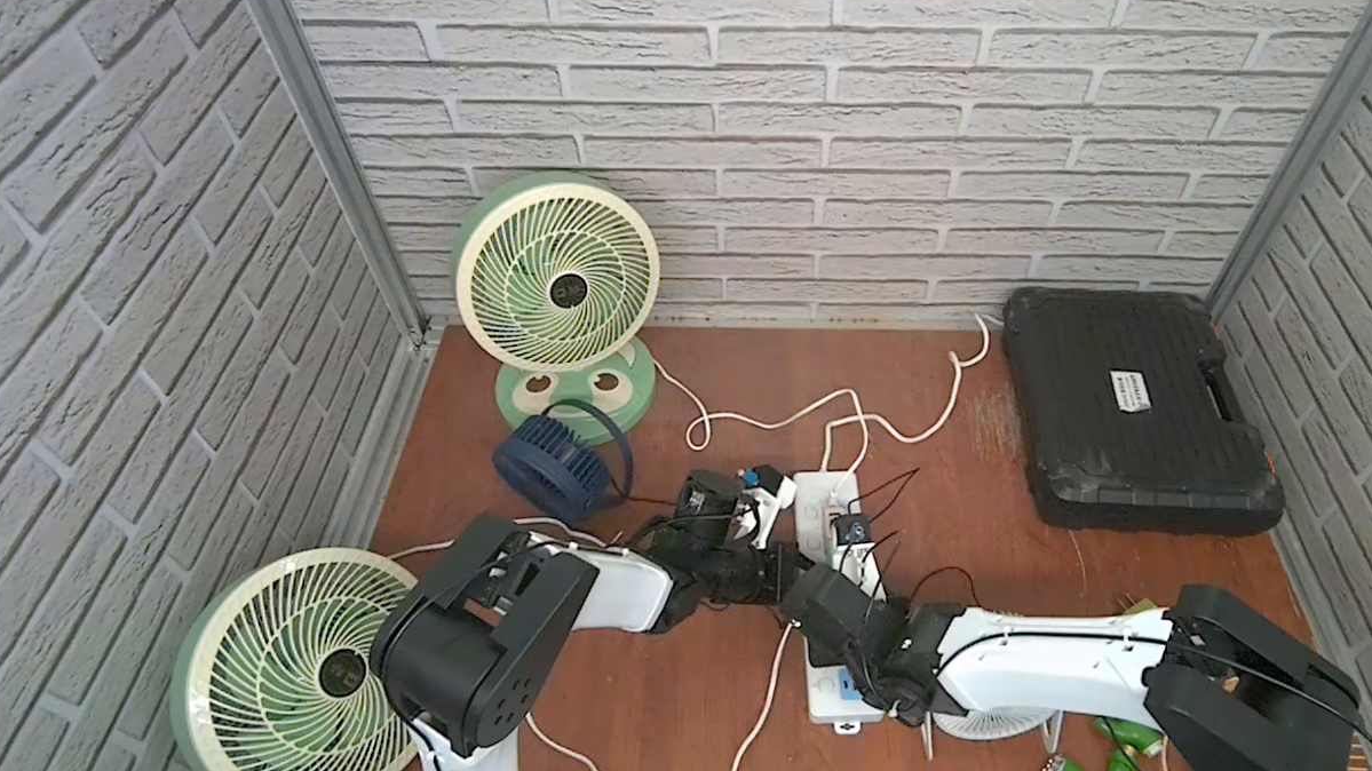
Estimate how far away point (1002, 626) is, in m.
0.608
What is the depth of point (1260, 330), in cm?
114.4
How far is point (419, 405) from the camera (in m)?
1.140
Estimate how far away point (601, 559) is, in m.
0.633
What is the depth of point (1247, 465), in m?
0.984
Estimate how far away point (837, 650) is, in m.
0.698
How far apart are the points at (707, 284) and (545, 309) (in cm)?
31.7
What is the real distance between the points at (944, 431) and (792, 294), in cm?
30.6
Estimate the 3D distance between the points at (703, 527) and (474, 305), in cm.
36.6
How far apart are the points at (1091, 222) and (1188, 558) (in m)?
0.458
